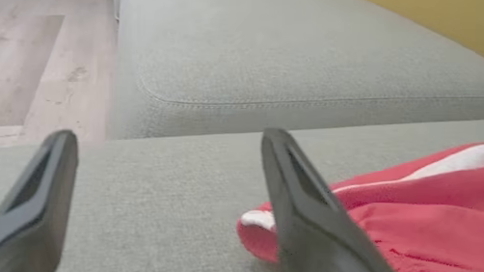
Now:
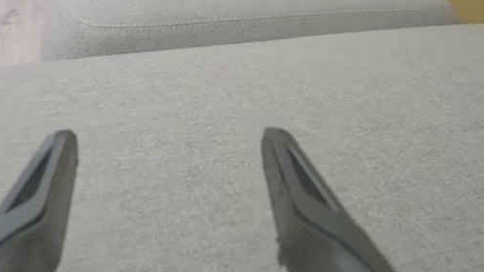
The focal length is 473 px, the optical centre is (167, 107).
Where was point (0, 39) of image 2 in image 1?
[67, 95]
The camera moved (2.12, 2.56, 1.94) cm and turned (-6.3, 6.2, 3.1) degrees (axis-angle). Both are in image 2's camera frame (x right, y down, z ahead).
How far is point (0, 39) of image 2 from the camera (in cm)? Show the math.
Same point in image 1: (67, 95)
Lens distortion: small
Corrected for the turn = (67, 95) rotated by (6.3, -6.2, -3.1) degrees = (9, 49)
Disparity in y = 49 - 39 = 10 px
Pixels from centre = 49 - 107 = -58 px
Depth = (focal length · move down - pixels from centre · move ahead) / disparity = (473 · 2.56 - (-58) · 1.94) / 10 = (1210.88 - (-112.52)) / 10 = 1323.4 / 10 = 132.3 cm
